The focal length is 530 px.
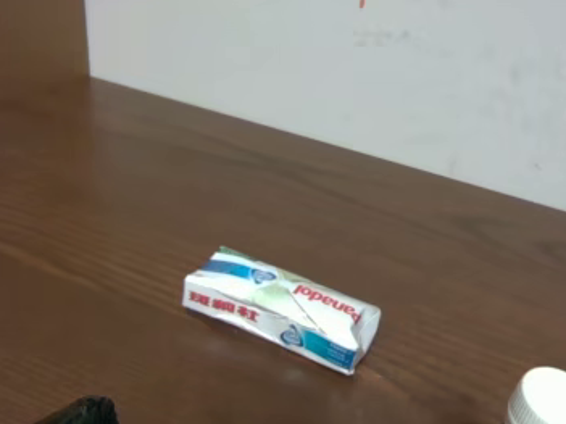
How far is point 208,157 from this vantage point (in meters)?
0.574

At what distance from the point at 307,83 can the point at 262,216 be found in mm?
208

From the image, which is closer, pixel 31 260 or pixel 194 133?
pixel 31 260

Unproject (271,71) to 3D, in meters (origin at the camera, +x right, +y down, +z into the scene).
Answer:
(-0.011, -0.163, 0.625)

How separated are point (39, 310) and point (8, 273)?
48 mm

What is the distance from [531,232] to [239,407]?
357mm

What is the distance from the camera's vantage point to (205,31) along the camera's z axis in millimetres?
638

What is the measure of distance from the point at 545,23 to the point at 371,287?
1.041 ft

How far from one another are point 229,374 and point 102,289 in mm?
116

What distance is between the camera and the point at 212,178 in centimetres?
53.4

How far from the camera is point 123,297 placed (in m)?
0.371

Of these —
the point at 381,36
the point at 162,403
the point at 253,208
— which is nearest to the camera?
the point at 162,403

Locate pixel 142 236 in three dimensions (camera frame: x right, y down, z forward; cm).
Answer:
(-10.9, 2.0, 43.6)

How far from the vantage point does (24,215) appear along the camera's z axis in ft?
1.466

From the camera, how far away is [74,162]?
1.752ft

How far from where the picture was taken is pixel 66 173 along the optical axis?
51.4 cm

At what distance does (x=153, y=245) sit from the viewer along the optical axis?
427 mm

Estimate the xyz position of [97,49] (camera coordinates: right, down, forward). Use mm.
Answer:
(-231, -205, 711)

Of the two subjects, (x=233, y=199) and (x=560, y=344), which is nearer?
(x=560, y=344)

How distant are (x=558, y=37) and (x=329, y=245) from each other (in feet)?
1.001

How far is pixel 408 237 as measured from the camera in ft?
1.552

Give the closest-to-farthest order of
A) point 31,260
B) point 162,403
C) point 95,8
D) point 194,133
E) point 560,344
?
1. point 162,403
2. point 560,344
3. point 31,260
4. point 194,133
5. point 95,8

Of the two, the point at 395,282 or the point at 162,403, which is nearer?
the point at 162,403
